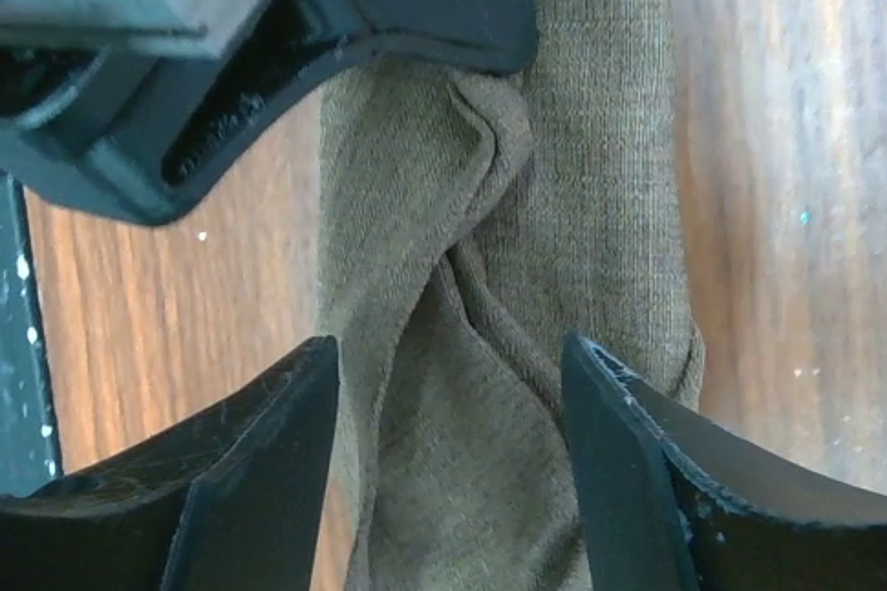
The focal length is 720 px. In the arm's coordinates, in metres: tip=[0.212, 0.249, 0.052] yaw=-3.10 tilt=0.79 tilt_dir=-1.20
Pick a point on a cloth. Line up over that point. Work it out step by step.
Cloth: at (502, 213)
Going straight down, the gripper lands at: (480, 327)
Gap right in the picture ≈ 0.003 m
Gap up in the picture ≈ 0.027 m
Picture right, in the arm's axes = (cos(yaw), sin(yaw)) = (cos(-3.10), sin(-3.10)) = (-0.999, -0.042)
Picture up, in the arm's axes = (-sin(yaw), cos(yaw)) = (0.042, -0.999)
Move = gap right × picture right + gap up × picture up = 0.003 × (-0.999, -0.042) + 0.027 × (0.042, -0.999) = (-0.002, -0.027) m
New position = tip + move = (0.212, 0.249) + (-0.002, -0.027) = (0.210, 0.222) m
Length of the move = √((-0.002)² + (-0.027)²) = 0.027 m
Already lined up (within 0.02 m)? 0.027 ≥ 0.02, so no
